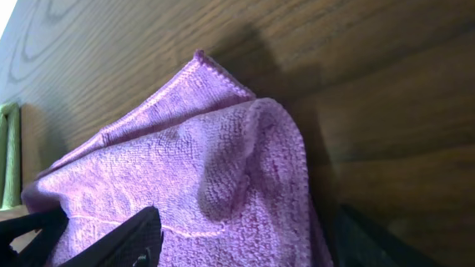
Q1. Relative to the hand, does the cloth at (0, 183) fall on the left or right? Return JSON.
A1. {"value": "left"}

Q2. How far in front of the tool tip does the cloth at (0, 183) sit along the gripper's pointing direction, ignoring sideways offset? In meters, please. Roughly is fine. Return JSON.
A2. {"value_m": 0.23}

